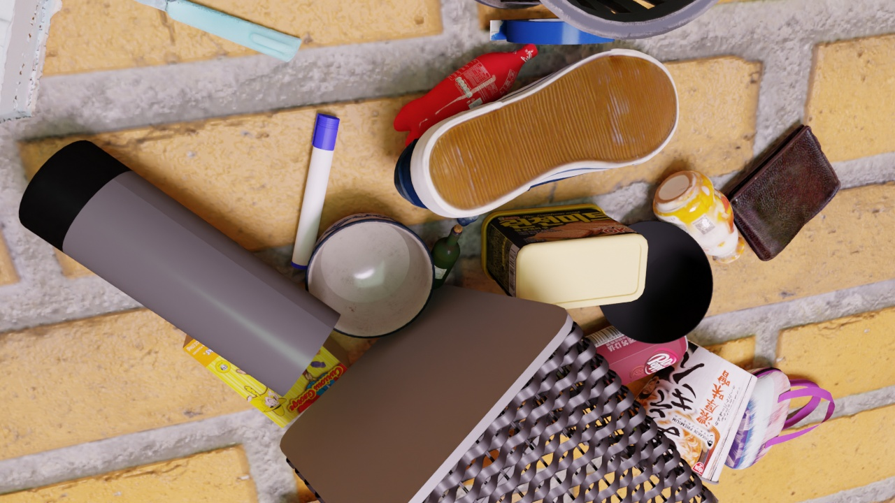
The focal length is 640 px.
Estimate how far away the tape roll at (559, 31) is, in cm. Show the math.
Edge pixels: (490, 39), (614, 40)
Physical size across the line of sight ≈ 10.4 cm
Apparent size = sqrt((614 - 490)^2 + (40 - 39)^2) = 124 px
Depth = focal length * physical size / apparent size = 640 * 10.4 / 124 = 53.7 cm
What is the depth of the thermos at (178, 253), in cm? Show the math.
Edge pixels: (36, 171), (314, 358)
Physical size across the line of sight ≈ 27.0 cm
Apparent size = sqrt((314 - 36)^2 + (358 - 171)^2) = 335 px
Depth = focal length * physical size / apparent size = 640 * 27.0 / 335 = 51.6 cm
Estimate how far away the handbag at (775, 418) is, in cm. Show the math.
Edge pixels: (774, 368), (742, 469)
Physical size across the line of sight ≈ 13.1 cm
Apparent size = sqrt((774 - 742)^2 + (469 - 368)^2) = 106 px
Depth = focal length * physical size / apparent size = 640 * 13.1 / 106 = 79.1 cm
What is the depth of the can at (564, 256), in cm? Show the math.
Edge pixels: (481, 263), (648, 249)
Physical size across the line of sight ≈ 15.9 cm
Apparent size = sqrt((648 - 481)^2 + (263 - 249)^2) = 168 px
Depth = focal length * physical size / apparent size = 640 * 15.9 / 168 = 60.6 cm
